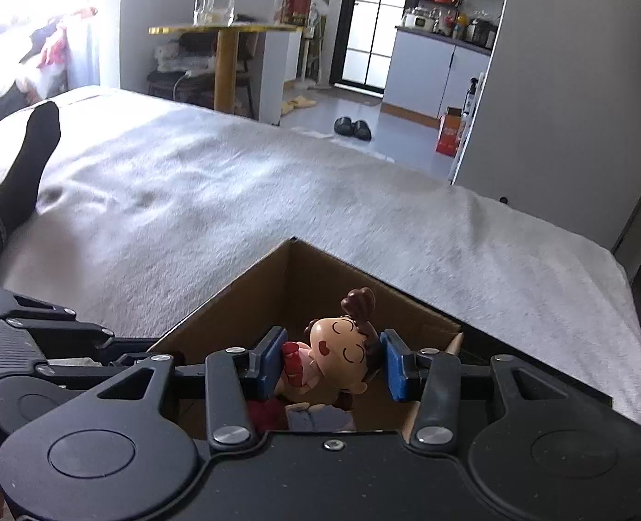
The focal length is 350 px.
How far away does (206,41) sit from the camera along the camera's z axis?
1.393 meters

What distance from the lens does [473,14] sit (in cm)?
207.3

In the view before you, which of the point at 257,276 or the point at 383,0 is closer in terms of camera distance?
the point at 257,276

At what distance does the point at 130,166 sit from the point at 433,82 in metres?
2.392

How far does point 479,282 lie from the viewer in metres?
0.424

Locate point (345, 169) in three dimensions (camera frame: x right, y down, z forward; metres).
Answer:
(0.047, -0.172, 0.635)

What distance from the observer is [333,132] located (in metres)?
2.012

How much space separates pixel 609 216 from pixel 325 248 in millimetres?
1533

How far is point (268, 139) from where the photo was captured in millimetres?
703

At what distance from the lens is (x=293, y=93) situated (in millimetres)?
2614

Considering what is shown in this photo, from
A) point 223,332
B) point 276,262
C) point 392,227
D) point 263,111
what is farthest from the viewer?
point 263,111

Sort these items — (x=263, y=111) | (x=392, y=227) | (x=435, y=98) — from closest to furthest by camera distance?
(x=392, y=227) → (x=263, y=111) → (x=435, y=98)

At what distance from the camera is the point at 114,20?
3.637 feet

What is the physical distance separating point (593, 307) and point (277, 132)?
707 mm

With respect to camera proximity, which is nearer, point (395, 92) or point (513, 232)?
point (513, 232)

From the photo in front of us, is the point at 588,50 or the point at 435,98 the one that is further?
the point at 435,98

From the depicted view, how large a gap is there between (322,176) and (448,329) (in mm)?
433

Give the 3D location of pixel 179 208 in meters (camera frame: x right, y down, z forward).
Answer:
(-0.200, -0.072, 0.456)

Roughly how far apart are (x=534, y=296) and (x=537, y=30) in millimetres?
1254

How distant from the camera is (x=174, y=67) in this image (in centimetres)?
135.7

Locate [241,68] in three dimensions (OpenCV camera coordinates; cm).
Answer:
(-40.4, -95.3, 150.0)

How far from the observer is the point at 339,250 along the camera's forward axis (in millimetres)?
443

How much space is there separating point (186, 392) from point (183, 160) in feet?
1.962
